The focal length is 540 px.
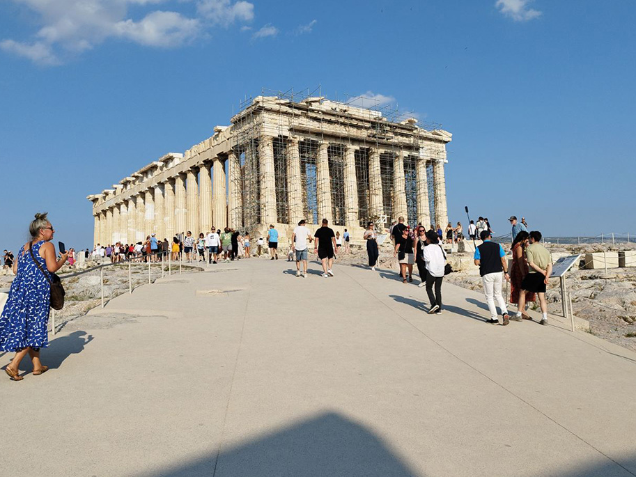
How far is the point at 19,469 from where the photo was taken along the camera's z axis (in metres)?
3.76

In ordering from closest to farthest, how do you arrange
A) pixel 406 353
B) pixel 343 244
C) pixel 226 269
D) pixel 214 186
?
pixel 406 353, pixel 226 269, pixel 343 244, pixel 214 186

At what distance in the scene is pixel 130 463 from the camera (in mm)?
3824

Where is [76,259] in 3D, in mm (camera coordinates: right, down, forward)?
(-18729, 1620, 43001)

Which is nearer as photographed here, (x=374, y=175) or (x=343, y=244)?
(x=343, y=244)

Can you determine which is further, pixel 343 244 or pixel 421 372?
pixel 343 244

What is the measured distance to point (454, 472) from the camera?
369 centimetres

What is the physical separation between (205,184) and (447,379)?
37.2 metres

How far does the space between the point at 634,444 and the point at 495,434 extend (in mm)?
1072

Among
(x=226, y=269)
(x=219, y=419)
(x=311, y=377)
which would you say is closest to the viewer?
(x=219, y=419)

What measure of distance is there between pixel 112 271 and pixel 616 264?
19783 mm

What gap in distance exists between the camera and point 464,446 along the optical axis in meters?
4.13

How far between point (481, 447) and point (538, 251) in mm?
6024

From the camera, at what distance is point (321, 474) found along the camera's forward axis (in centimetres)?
368

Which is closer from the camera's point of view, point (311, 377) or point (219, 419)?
point (219, 419)

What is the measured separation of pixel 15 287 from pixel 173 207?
4123 cm

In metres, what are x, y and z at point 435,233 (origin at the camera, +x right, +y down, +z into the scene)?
(2.34, -0.10, 10.63)

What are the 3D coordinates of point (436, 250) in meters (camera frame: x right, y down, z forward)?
(2.33, 0.23, 10.50)

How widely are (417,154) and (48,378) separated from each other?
40.6m

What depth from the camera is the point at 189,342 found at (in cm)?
766

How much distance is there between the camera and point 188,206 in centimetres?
4332

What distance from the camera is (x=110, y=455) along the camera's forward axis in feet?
13.0

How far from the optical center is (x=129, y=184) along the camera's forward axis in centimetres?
5836
